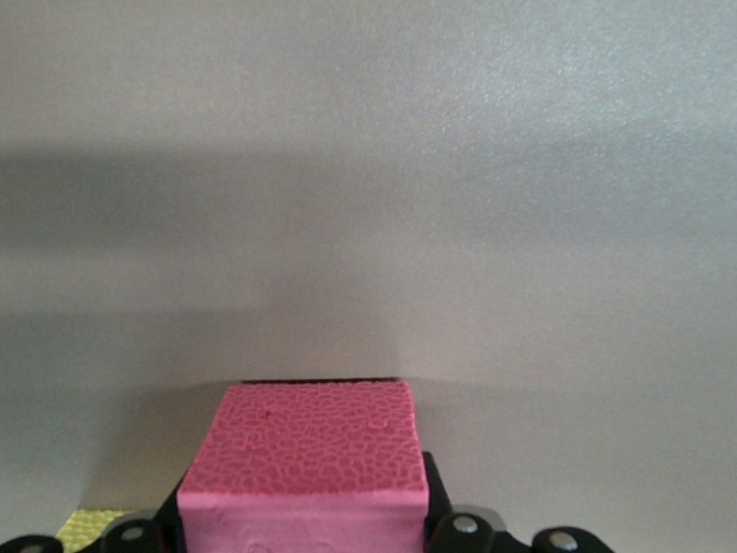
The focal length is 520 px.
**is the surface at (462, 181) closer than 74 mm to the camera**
No

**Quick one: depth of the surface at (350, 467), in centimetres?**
11.8 cm

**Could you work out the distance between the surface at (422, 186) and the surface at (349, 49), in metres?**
0.045 m

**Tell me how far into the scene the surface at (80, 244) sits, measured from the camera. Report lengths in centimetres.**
16.2 cm

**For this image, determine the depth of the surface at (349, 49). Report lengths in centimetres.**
15.0 cm

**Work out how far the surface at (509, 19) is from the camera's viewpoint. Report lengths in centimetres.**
14.9 cm

